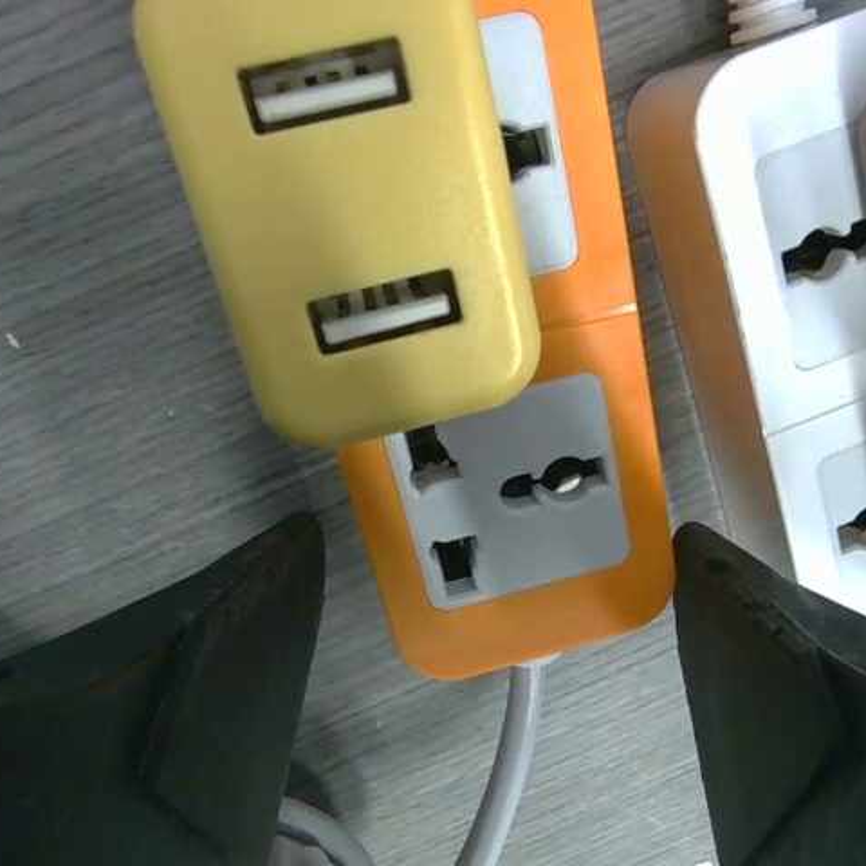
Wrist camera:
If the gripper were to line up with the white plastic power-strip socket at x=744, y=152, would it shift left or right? Right
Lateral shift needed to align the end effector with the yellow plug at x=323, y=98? Left 1.1 centimeters
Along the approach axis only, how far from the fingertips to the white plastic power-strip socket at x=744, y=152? 1.7 centimeters
